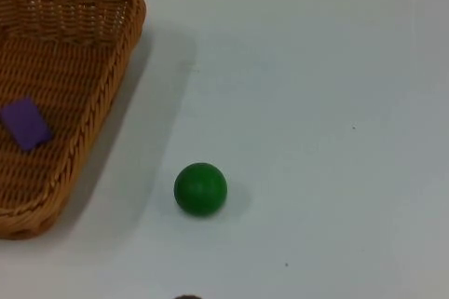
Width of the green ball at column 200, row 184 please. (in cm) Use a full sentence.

To grasp the green ball at column 200, row 184, the gripper must open about 4.2 centimetres.

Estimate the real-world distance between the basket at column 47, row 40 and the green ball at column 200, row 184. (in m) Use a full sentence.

Measured in 3D, the distance from the basket at column 47, row 40 to the green ball at column 200, row 184 is 0.281 metres.

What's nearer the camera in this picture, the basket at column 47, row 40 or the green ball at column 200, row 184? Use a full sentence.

Weighing the basket at column 47, row 40 against the green ball at column 200, row 184 for camera distance, the nearer is the green ball.

